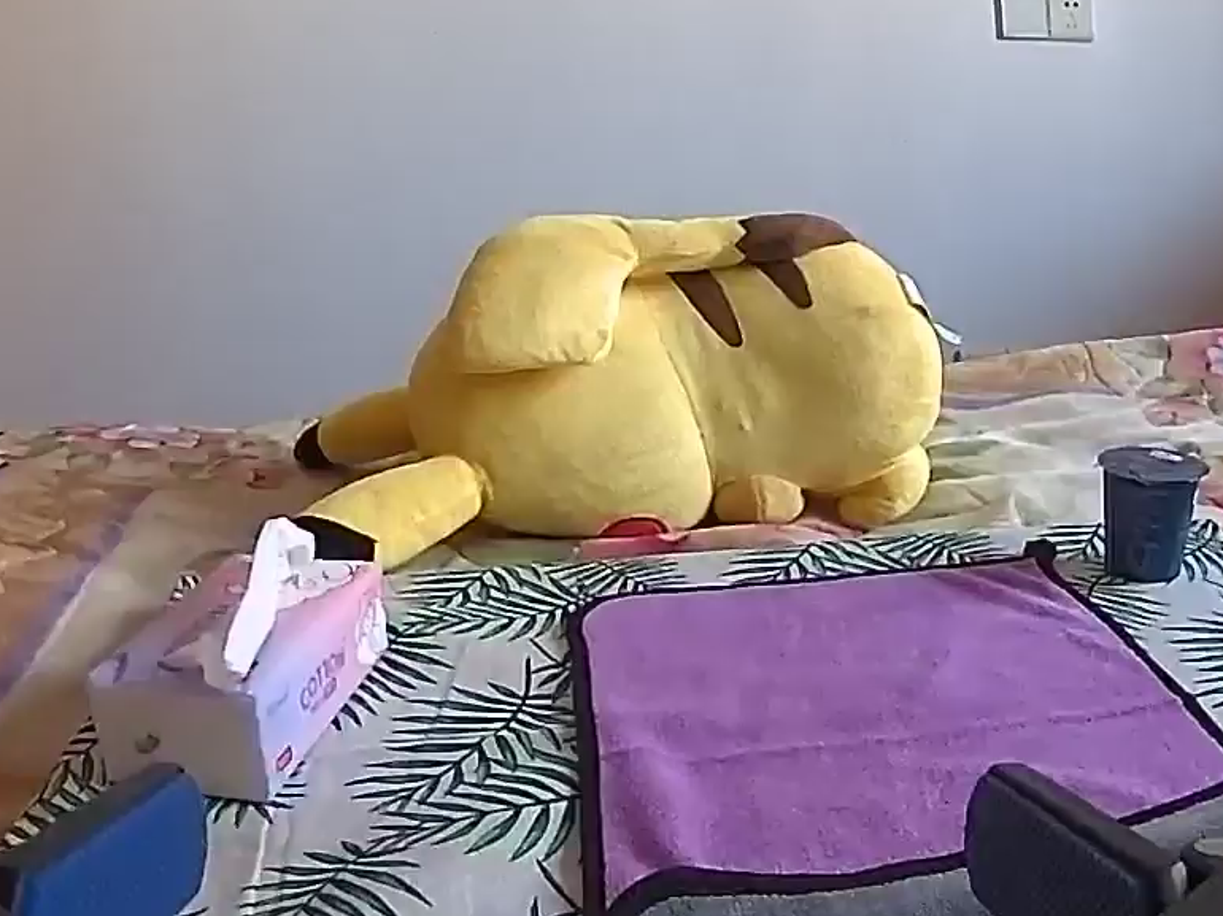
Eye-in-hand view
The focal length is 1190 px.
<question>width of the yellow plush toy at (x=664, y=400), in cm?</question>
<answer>Probably around 21.5 centimetres.</answer>
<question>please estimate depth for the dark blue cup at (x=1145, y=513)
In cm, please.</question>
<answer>Close to 61.0 centimetres.</answer>
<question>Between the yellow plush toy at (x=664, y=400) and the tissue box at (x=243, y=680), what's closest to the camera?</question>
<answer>The tissue box is closer to the camera.</answer>
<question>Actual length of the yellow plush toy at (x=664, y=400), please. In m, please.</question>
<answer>0.371 metres, roughly.</answer>
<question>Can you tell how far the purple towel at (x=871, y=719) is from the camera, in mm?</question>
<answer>I'd estimate 499 millimetres.</answer>
